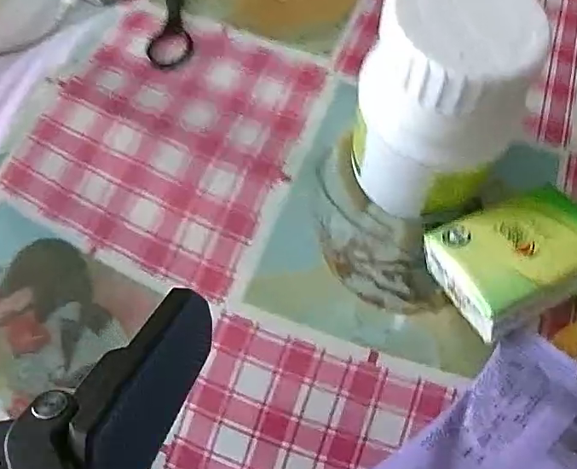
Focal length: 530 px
> what depth is point (140,366) at
No need to be exact.
92 mm
> Straight-line distance, point (510,454) to point (140,366)? No need to be exact.
134 mm
> Does point (233,45) lie farther from the camera than point (524,90)? (Y/N)
Y
